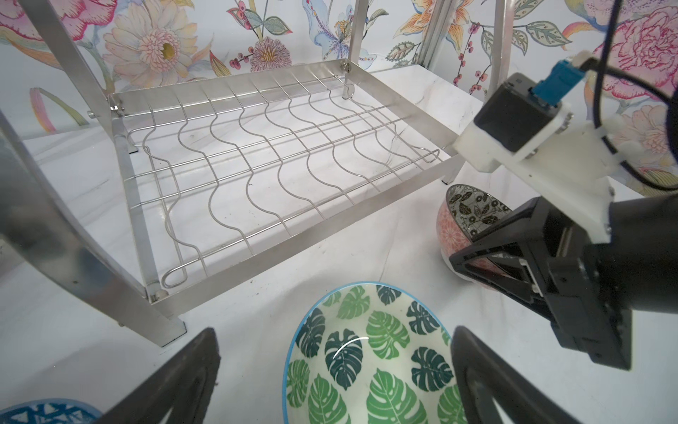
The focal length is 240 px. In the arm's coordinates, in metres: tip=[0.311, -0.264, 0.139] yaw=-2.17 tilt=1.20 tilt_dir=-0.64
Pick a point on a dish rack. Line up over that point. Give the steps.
Dish rack: pixel (257, 165)
Going straight down, the gripper lands at: (317, 387)
Error right in the picture ≈ -0.094 m
Error up in the picture ≈ 0.239 m
Picture right, in the arm's axes = (cos(yaw), sin(yaw)) = (cos(-2.17), sin(-2.17)) = (-0.564, -0.826)
Picture up, in the arm's axes = (-sin(yaw), cos(yaw)) = (0.826, -0.564)
Move = error right * picture right + error up * picture up = -0.094 * (-0.564, -0.826) + 0.239 * (0.826, -0.564) = (0.250, -0.057) m
Goal = tip + move = (0.311, -0.264) + (0.250, -0.057) = (0.561, -0.321) m
Distance to move = sqrt(0.250^2 + (-0.057)^2) = 0.256 m
Lined up to begin with (within 0.02 m)? 0.256 >= 0.02, so no
